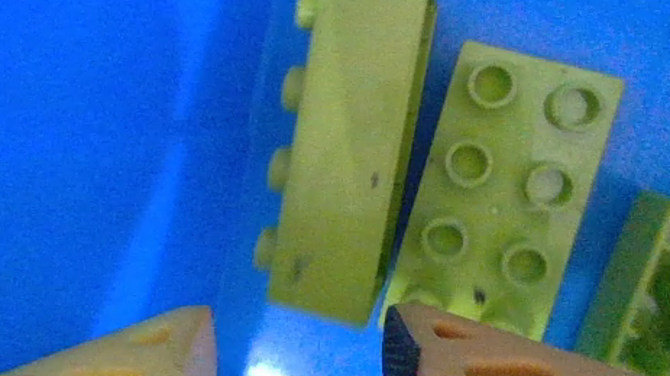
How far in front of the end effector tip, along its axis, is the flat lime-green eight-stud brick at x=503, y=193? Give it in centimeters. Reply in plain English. Only counting the approach direction, the flat lime-green eight-stud brick at x=503, y=193 is forward of the fingertip plane by 2.7 centimeters.
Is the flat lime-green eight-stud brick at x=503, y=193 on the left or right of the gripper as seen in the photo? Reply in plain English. To bring the tool in line with the flat lime-green eight-stud brick at x=503, y=193, nudge it right.
